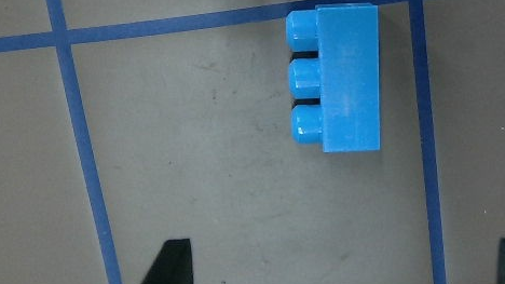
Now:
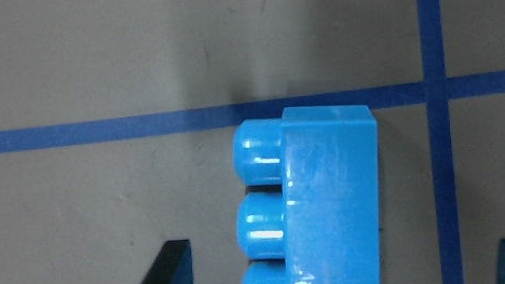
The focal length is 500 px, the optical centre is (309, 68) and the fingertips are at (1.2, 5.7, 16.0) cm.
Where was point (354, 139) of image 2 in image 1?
[364, 18]
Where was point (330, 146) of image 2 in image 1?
[349, 23]
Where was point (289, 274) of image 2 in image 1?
[323, 106]
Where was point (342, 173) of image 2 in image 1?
[357, 41]
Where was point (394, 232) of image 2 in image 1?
[387, 87]
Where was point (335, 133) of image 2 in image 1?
[352, 14]
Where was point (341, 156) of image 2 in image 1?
[356, 30]
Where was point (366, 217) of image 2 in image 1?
[372, 68]
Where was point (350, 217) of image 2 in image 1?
[361, 69]
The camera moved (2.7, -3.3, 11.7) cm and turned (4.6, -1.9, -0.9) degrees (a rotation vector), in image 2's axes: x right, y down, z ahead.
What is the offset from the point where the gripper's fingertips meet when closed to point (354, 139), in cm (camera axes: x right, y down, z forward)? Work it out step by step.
Match in image 1: (364, 18)
Lens distortion: small
With the camera's turn undone = (364, 18) rotated by (-4.6, 1.9, 0.9) degrees = (381, 59)
Parallax in y = 59 - 139 = -80 px
Pixels from centre = 59 - 68 = -9 px
Depth = (focal length * move down - pixels from centre * move ahead) / parallax = (500 * (-3.3) - (-9) * 11.7) / (-80) = (-1650 - (-105.3)) / (-80) = -1544.7 / (-80) = 19.3 cm
Right of the camera = (x - centre x) * depth / focal length = (354 - 309) * 19.3 / 500 = 1.7 cm
Down from the camera = (y - centre y) * depth / focal length = (139 - 68) * 19.3 / 500 = 2.7 cm
From the fingertips = (right, down, depth) - fingertips = (1.7, 2.7, 19.3) - (1.2, 5.7, 16.0) = (0.5, -3.0, 3.3) cm
Would the fingertips close on that exact spot? no
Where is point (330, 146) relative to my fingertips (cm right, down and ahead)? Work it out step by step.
Match in image 1: (349, 23)
Lens distortion: small
With the camera's turn undone = (349, 23) rotated by (-4.6, 1.9, 0.9) degrees = (366, 64)
Parallax in y = 64 - 146 = -82 px
Pixels from centre = 64 - 68 = -4 px
Depth = (focal length * move down - pixels from centre * move ahead) / parallax = (500 * (-3.3) - (-4) * 11.7) / (-82) = (-1650 - (-46.8)) / (-82) = -1603.2 / (-82) = 19.6 cm
Right of the camera = (x - centre x) * depth / focal length = (330 - 309) * 19.6 / 500 = 0.8 cm
Down from the camera = (y - centre y) * depth / focal length = (146 - 68) * 19.6 / 500 = 3.1 cm
From the fingertips = (right, down, depth) - fingertips = (0.8, 3.1, 19.6) - (1.2, 5.7, 16.0) = (-0.4, -2.6, 3.6) cm
Would the fingertips close on that exact spot? no
